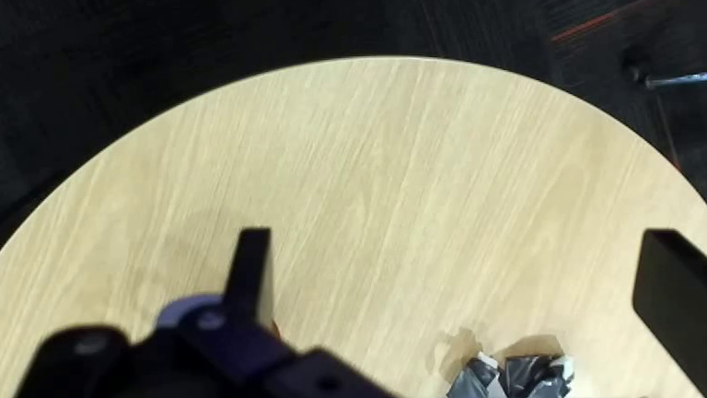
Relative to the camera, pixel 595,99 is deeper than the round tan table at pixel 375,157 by 857 millimetres.
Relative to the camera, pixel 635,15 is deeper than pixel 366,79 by 851 millimetres.
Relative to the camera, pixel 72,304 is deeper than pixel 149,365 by 511 millimetres.
